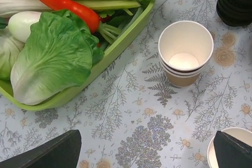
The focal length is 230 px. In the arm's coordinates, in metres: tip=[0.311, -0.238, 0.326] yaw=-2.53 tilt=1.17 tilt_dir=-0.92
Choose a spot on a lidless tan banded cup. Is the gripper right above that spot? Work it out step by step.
Lidless tan banded cup: pixel (184, 54)
Where the gripper would land: (162, 163)
Offset right in the picture ≈ 0.046 m
Offset up in the picture ≈ 0.203 m
Picture right, in the arm's axes = (cos(yaw), sin(yaw)) = (cos(-2.53), sin(-2.53)) = (-0.819, -0.574)
Picture up, in the arm's axes = (-sin(yaw), cos(yaw)) = (0.574, -0.819)
Move = offset right * picture right + offset up * picture up = 0.046 * (-0.819, -0.574) + 0.203 * (0.574, -0.819) = (0.079, -0.193) m
New position = tip + move = (0.311, -0.238) + (0.079, -0.193) = (0.390, -0.431) m
Distance to move = sqrt(0.079^2 + (-0.193)^2) = 0.209 m
Lined up (within 0.02 m)? 0.209 >= 0.02, so no
